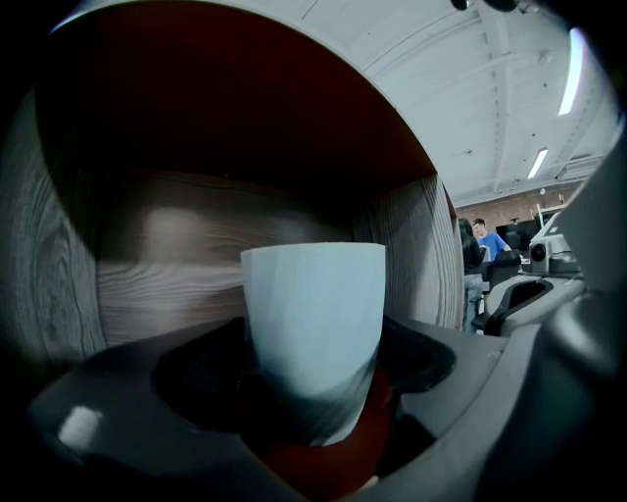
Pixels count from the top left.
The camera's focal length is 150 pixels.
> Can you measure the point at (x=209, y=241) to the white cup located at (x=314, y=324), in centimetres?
That's roughly 12 cm.
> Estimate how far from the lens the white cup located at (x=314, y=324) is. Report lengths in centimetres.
5 cm, roughly.
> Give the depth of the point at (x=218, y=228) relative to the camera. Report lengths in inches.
About 5 in from the camera.
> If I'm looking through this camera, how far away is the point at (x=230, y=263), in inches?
Roughly 5 in from the viewpoint.
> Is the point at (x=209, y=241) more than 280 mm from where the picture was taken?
no
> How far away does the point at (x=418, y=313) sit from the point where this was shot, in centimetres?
14 cm or so.
